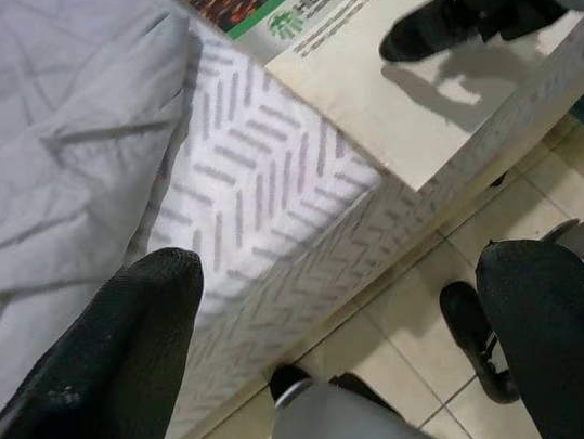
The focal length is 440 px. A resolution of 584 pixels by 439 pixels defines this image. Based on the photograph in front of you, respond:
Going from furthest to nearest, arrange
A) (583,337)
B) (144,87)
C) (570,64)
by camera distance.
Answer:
(570,64)
(144,87)
(583,337)

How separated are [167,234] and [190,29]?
145 millimetres

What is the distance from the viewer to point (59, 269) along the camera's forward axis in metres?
0.24

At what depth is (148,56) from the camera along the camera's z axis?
10.92 inches

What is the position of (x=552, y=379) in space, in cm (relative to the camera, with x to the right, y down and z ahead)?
(4.4, 2.7, 7.1)

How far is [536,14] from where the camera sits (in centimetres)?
22.2

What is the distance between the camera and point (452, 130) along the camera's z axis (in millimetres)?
293

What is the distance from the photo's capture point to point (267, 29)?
30.8 cm

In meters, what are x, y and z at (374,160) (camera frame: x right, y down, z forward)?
(0.055, -0.039, 0.291)

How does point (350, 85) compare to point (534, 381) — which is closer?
point (534, 381)

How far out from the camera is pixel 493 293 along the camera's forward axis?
0.09 m

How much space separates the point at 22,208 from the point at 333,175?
177mm

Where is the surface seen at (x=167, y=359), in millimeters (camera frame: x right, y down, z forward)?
(-23, 26, 82)

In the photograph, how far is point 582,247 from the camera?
0.35 metres

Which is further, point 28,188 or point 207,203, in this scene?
point 207,203

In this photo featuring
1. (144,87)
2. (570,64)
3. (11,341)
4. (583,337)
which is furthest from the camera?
(570,64)

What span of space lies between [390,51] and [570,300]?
25.5cm

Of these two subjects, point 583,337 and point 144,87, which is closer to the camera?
point 583,337

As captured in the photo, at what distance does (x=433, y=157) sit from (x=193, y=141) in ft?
0.52

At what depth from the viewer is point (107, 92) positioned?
0.26m

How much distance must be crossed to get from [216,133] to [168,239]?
0.07 metres

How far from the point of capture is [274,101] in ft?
0.96

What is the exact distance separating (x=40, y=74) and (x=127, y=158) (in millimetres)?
77
